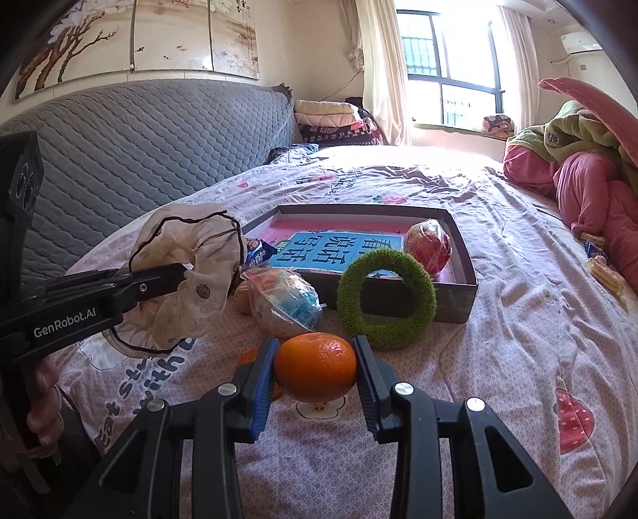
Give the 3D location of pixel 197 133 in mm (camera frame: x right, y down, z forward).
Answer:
(-514, -630, 834)

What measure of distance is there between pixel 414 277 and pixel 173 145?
98.9 centimetres

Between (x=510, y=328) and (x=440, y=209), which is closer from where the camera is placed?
(x=510, y=328)

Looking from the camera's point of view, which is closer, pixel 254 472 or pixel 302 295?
pixel 254 472

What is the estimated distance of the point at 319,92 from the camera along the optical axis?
221.1 centimetres

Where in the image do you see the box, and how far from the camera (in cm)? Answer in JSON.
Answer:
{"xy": [459, 308], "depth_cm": 18.2}

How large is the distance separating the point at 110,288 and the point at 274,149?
4.971ft

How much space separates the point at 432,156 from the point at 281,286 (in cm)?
112.8

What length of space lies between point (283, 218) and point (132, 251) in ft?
1.111

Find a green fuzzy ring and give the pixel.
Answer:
(387,296)

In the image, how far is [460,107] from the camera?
2.343m

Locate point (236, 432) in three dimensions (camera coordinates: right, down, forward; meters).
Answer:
(-0.024, 0.046, 0.061)

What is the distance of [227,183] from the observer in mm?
775

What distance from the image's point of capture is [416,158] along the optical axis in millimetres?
909

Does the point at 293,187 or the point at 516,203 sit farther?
the point at 293,187

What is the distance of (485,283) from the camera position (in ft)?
0.736

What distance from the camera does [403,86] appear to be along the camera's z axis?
1.872 m

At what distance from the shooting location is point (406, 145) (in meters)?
2.256

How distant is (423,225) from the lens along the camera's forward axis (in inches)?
8.95

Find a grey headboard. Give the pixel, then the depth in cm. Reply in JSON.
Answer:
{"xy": [140, 152], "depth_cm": 59.7}
